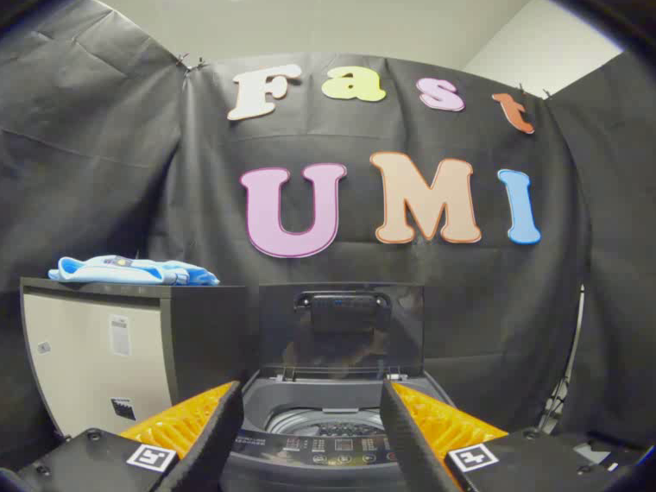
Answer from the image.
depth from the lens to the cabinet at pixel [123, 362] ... 258 mm
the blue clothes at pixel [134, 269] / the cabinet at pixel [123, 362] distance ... 137 mm
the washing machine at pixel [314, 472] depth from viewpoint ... 216 mm
